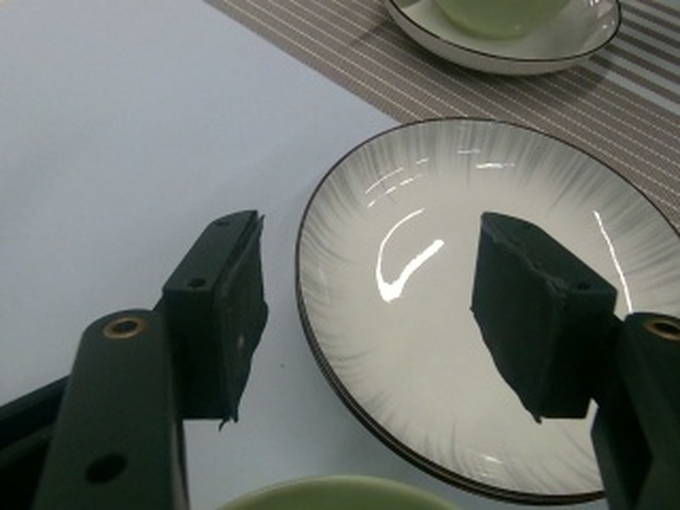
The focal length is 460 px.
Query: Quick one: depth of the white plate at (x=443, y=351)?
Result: 8.2 inches.
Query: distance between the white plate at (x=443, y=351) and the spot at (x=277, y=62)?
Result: 9.1 inches.
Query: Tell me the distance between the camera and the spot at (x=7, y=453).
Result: 2.5 inches.
